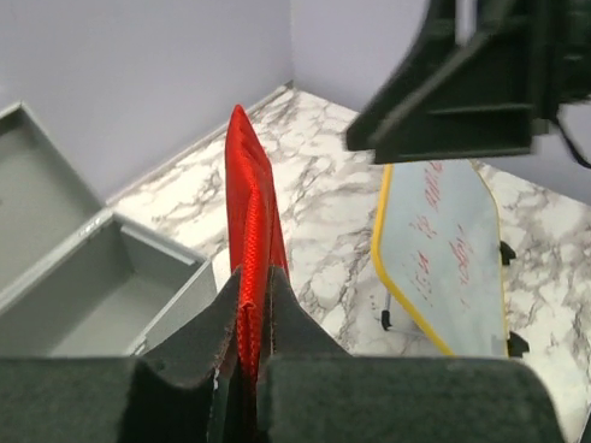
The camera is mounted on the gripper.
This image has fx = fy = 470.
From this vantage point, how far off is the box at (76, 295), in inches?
roughly 22.7 inches

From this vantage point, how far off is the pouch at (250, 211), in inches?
roughly 5.3 inches

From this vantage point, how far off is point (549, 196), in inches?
roughly 31.0 inches

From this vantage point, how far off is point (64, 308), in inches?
roughly 22.3 inches

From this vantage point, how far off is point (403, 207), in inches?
roughly 17.6 inches

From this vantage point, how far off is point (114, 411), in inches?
roughly 1.3 inches

